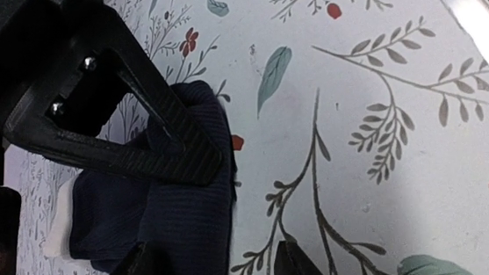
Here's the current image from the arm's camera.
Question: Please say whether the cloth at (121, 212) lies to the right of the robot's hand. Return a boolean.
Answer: False

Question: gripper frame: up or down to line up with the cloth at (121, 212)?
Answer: Down.

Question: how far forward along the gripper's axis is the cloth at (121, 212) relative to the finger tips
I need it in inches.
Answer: 2.4 inches.

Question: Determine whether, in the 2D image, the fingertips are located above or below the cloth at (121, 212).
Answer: Below.

